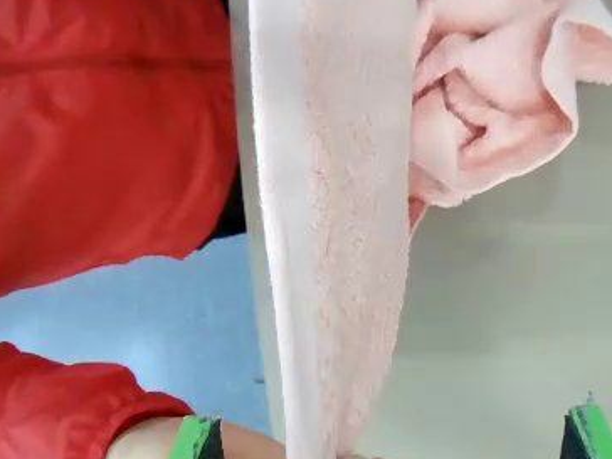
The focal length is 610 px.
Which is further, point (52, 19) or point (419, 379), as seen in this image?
point (419, 379)

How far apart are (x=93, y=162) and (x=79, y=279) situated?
1.862 m

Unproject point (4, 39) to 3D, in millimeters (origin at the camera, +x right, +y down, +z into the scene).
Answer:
(-263, -162, 465)

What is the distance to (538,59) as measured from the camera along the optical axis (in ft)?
1.452

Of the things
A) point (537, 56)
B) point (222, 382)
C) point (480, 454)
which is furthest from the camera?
point (222, 382)

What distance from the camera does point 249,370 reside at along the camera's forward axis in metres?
1.874

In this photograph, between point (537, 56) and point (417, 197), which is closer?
point (537, 56)

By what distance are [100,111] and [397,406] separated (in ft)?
1.368

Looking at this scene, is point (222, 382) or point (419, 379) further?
point (222, 382)

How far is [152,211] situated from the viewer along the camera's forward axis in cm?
65.0

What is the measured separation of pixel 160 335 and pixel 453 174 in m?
1.761

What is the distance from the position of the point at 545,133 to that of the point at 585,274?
14.2cm

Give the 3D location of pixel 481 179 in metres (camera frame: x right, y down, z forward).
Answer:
(0.133, -0.039, 0.450)

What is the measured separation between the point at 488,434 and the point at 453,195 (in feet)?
0.832

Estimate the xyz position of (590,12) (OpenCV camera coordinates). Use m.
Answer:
(0.213, -0.170, 0.412)

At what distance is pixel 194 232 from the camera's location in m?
0.733

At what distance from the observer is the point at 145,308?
6.836 ft

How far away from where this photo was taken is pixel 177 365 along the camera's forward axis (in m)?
2.041

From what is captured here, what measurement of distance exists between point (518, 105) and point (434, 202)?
0.107m

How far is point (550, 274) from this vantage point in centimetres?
51.6

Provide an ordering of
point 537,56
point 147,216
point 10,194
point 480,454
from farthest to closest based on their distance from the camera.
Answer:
point 147,216
point 480,454
point 10,194
point 537,56

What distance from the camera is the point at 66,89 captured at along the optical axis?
513 millimetres

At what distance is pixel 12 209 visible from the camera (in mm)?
495
